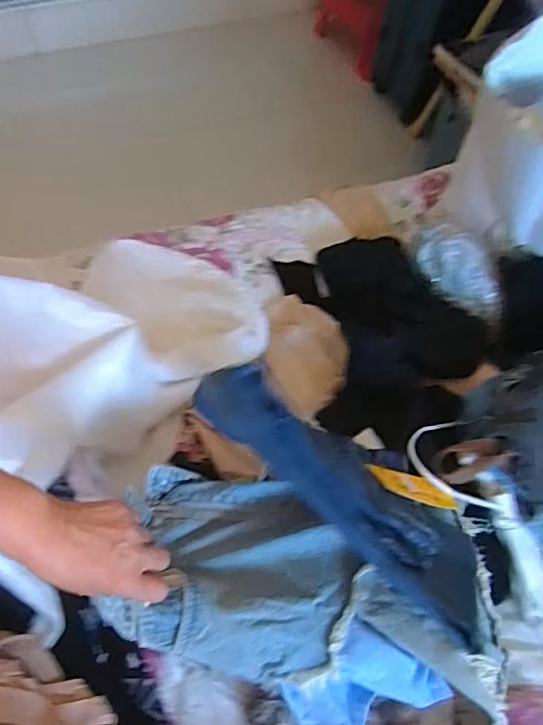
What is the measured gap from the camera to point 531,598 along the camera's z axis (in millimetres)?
616

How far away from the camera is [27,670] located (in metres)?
0.49

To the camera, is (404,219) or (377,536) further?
(404,219)

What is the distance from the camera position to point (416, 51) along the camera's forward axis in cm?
196.8

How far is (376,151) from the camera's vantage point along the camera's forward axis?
2.01 meters

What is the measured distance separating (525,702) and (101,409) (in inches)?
24.47

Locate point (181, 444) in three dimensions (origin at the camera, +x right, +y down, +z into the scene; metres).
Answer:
(-0.119, 0.115, 0.673)

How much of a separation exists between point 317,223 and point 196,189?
4.092 ft

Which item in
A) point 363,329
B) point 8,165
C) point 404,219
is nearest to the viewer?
point 363,329

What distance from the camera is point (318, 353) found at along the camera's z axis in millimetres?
818

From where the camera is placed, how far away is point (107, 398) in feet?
2.18

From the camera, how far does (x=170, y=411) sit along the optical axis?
73.1cm

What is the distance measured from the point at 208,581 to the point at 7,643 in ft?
0.83

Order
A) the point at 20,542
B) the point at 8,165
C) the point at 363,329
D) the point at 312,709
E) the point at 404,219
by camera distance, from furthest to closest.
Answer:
the point at 8,165 > the point at 404,219 > the point at 363,329 > the point at 312,709 > the point at 20,542

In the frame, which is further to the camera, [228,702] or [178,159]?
[178,159]

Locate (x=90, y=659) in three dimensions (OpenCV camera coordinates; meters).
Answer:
(-0.213, 0.345, 0.529)

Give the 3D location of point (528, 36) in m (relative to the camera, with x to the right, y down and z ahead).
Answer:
(0.354, -0.416, 0.976)

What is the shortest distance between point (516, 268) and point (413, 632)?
23.99 inches

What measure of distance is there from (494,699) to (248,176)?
1.91 metres

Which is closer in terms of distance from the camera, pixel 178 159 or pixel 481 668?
pixel 481 668

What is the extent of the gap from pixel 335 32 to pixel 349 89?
180 mm

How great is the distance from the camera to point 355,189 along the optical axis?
107.9 centimetres

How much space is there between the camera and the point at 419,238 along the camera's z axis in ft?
2.94
